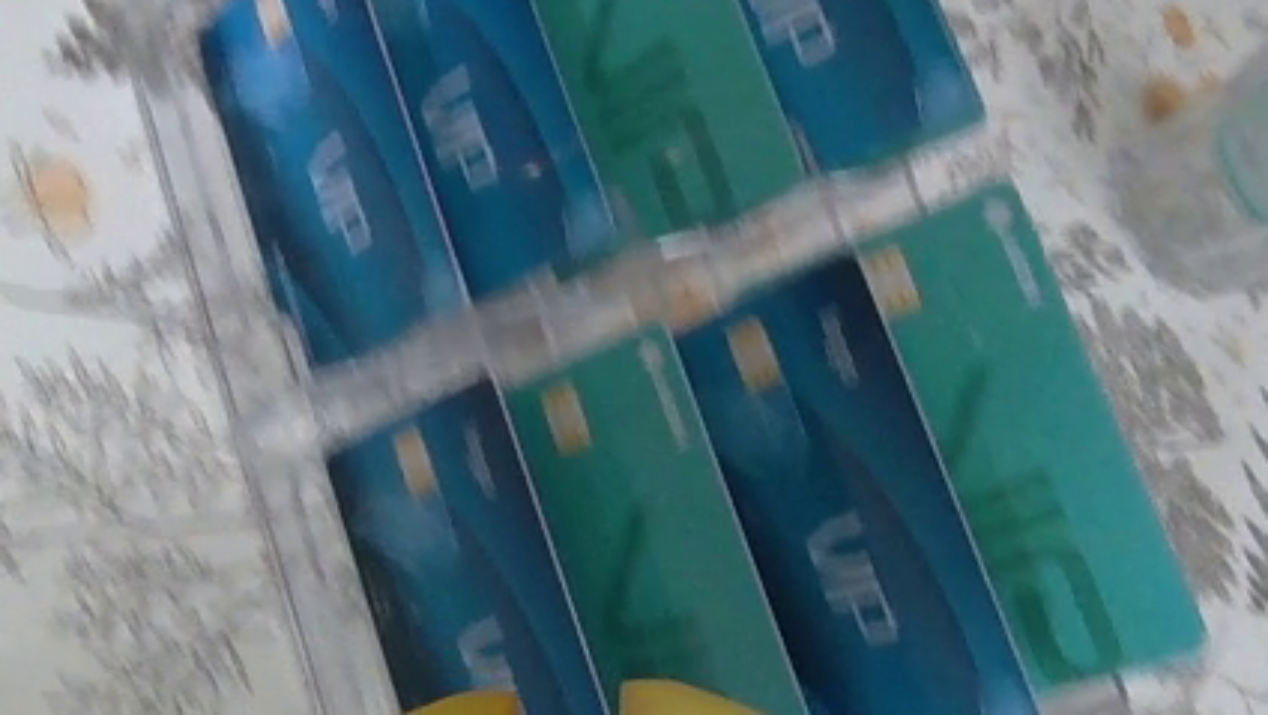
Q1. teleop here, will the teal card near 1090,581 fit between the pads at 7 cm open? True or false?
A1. True

